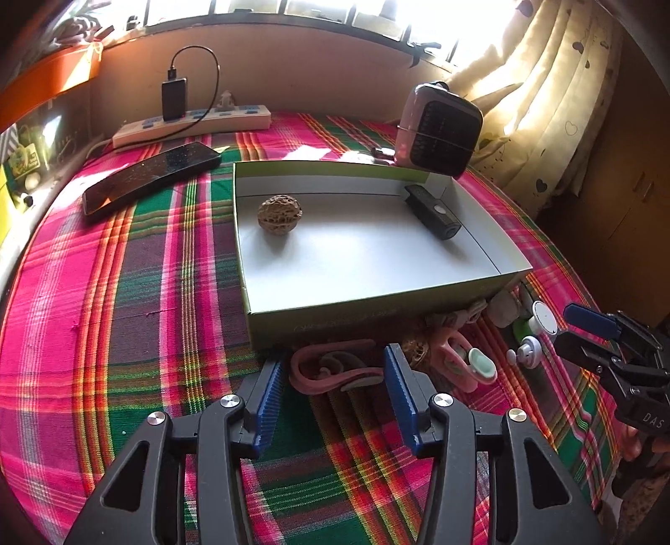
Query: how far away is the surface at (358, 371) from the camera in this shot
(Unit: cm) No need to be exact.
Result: 12 centimeters.
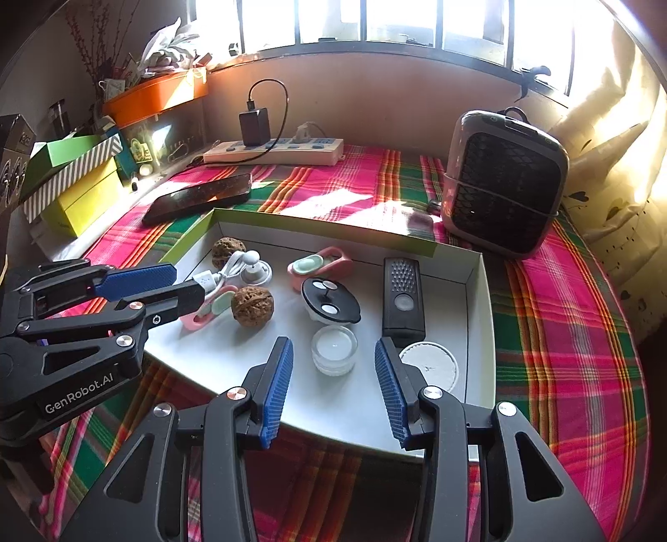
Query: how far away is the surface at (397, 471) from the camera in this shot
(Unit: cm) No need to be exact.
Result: 11 centimeters.
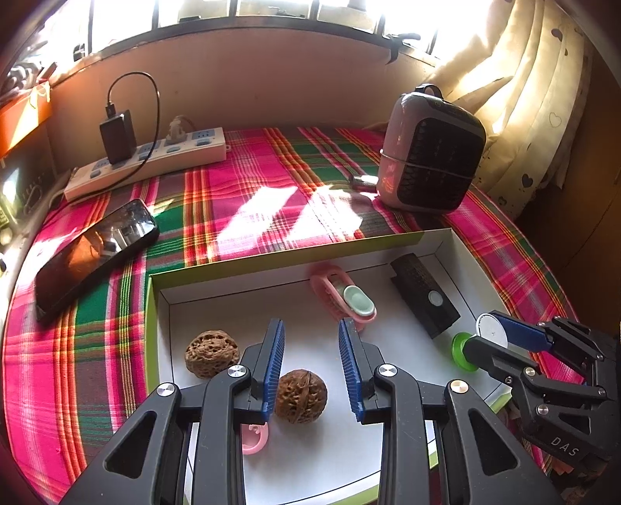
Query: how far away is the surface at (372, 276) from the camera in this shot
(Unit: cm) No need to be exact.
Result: 18 centimeters.
